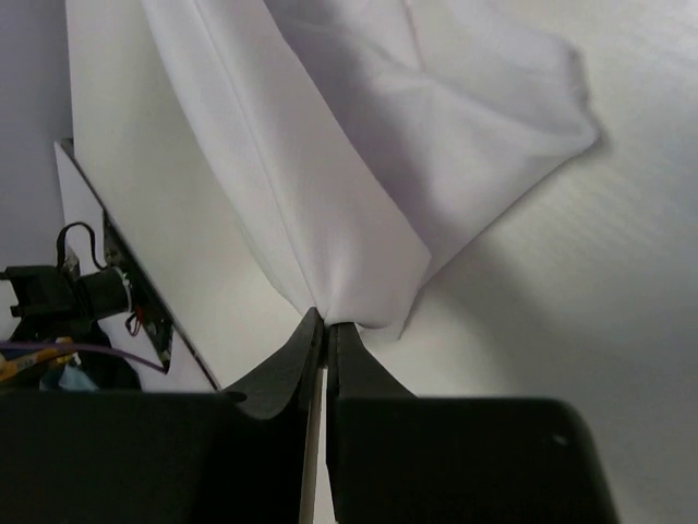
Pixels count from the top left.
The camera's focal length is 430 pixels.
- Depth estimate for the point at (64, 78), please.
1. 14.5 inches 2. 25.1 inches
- 2.
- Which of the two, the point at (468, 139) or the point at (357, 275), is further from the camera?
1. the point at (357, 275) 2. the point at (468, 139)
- 2.
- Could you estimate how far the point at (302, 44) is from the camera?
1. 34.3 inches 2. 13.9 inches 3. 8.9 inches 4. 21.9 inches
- 3.
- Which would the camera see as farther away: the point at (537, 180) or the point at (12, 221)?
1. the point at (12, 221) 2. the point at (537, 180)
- 1.
